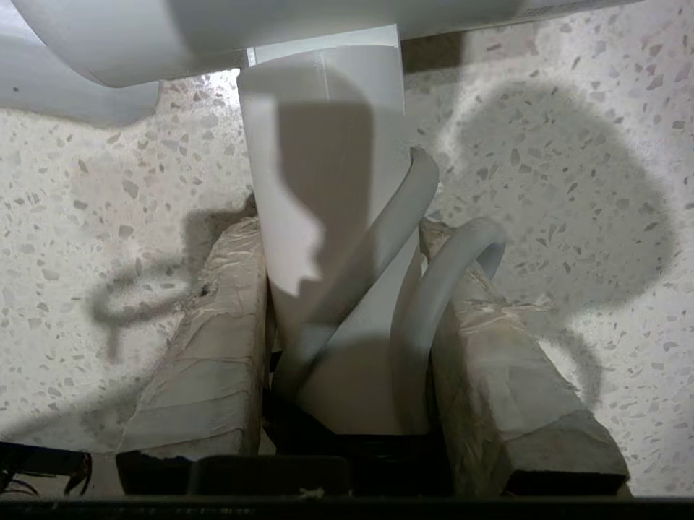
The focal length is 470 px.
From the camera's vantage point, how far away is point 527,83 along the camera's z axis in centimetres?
14.1

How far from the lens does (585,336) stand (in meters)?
0.178

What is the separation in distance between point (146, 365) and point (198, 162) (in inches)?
2.94

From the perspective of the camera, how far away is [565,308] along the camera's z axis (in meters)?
0.172

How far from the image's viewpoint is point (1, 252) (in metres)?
0.137

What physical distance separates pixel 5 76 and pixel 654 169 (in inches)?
7.72

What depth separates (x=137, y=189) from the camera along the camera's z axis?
13.7 cm

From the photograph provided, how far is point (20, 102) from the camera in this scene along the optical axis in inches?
4.89

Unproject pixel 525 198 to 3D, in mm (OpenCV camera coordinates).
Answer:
(56, -19, 155)

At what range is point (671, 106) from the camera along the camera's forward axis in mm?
149

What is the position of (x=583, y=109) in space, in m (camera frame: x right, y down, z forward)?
(0.070, -0.045, 0.146)

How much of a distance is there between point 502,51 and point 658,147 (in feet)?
0.195

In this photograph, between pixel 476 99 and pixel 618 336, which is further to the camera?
pixel 618 336

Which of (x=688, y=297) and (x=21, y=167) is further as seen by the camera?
(x=688, y=297)

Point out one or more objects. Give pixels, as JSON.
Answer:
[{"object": "hair dryer", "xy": [322, 216]}, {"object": "grey cord", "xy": [432, 302]}]

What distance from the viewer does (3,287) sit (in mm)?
141

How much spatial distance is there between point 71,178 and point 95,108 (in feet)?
0.074

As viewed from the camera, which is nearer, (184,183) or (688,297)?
(184,183)
